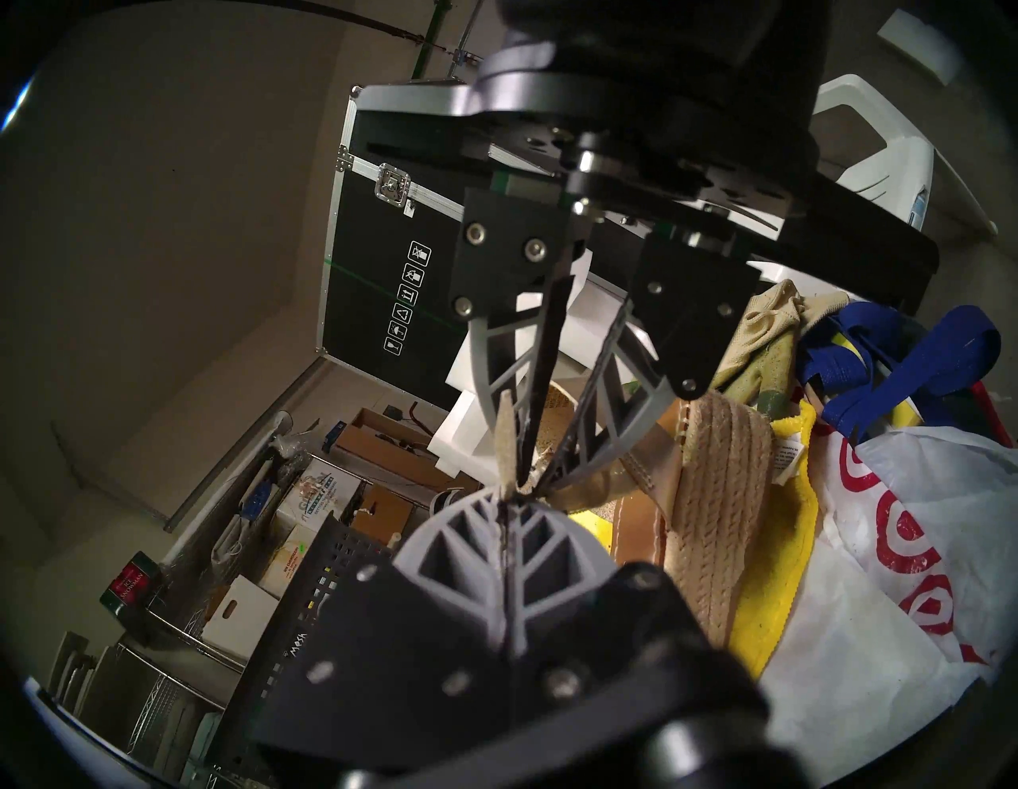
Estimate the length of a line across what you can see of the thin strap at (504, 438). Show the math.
Physical size: about 3.4 cm
Edges: (503, 392), (507, 499)
Apparent size = sqrt((507 - 503)^2 + (499 - 392)^2) = 107 px
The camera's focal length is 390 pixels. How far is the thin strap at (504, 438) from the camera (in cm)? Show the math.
Distance from the camera = focal length * physical size / apparent size = 390 * 3.4 / 107 = 12.4 cm
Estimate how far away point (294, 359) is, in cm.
320.9
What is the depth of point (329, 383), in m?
3.291
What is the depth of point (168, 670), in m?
1.499
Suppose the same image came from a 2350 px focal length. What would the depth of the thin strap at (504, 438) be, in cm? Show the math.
Distance from the camera = focal length * physical size / apparent size = 2350 * 3.4 / 107 = 74.7 cm
